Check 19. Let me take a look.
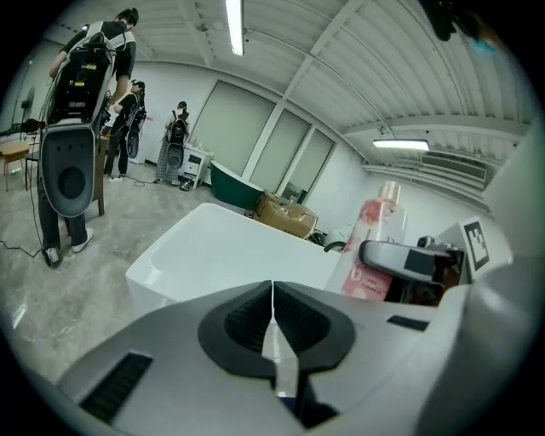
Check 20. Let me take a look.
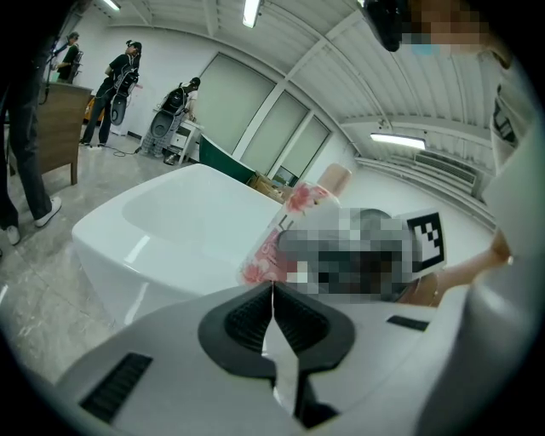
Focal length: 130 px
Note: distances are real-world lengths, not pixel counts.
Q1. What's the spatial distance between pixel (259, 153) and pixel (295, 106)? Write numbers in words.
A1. five feet

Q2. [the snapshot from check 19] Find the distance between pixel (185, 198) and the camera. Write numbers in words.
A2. seven feet

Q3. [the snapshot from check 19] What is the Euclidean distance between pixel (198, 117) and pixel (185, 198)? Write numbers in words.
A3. eight feet

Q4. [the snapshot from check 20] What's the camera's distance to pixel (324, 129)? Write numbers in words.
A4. ten feet

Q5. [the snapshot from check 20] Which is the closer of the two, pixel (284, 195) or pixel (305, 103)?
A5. pixel (284, 195)

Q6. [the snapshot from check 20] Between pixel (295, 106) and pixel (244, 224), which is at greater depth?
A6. pixel (295, 106)

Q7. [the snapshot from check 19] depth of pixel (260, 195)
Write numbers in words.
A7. ten feet

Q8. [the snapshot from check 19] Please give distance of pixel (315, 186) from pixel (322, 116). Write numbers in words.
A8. six feet

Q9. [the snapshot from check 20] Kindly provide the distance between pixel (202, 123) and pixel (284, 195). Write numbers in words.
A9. nine feet

